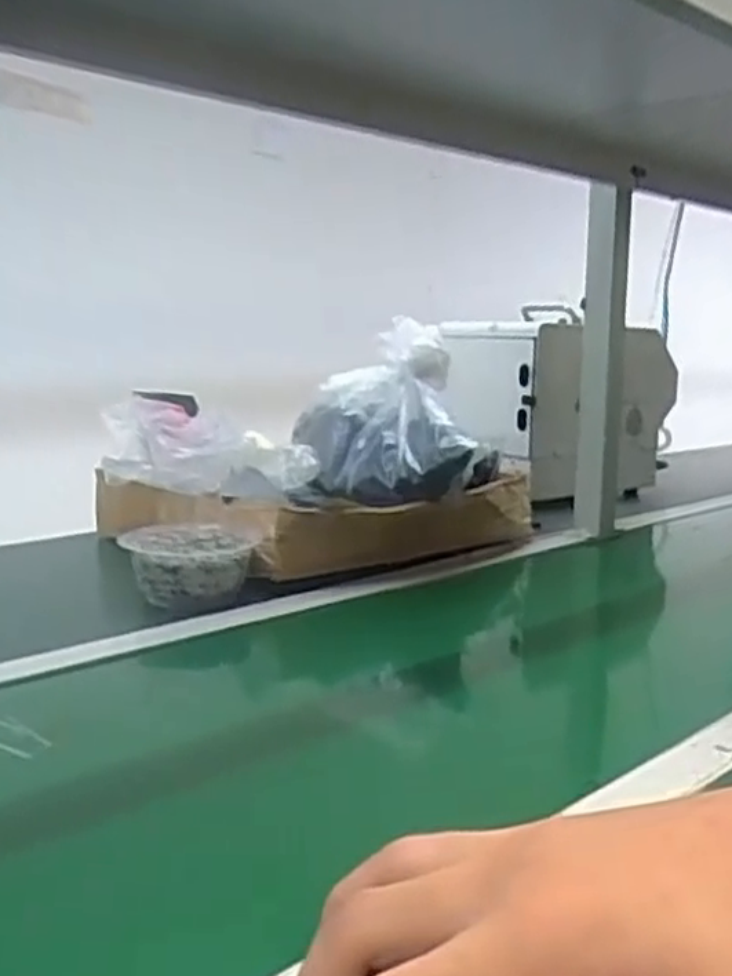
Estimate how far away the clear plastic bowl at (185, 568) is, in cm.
102.7
